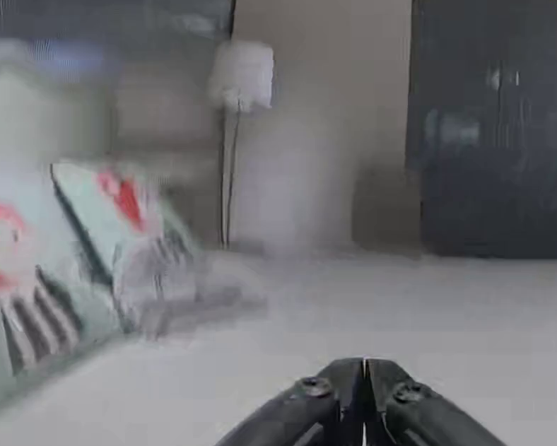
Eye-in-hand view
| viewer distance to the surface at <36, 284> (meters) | 0.628 |
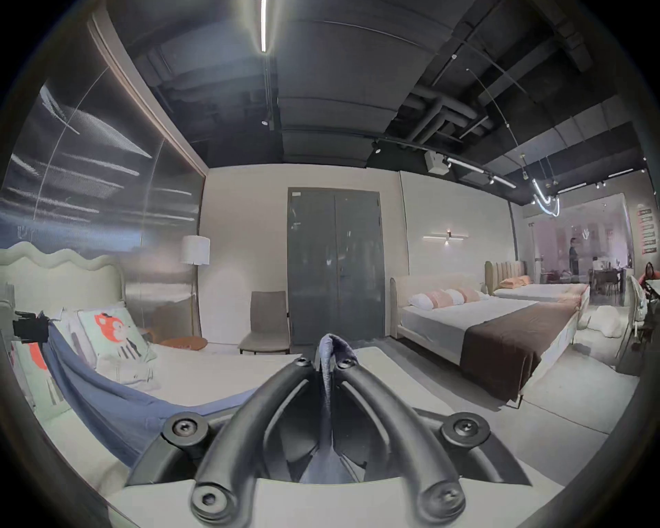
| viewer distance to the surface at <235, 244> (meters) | 2.573 |
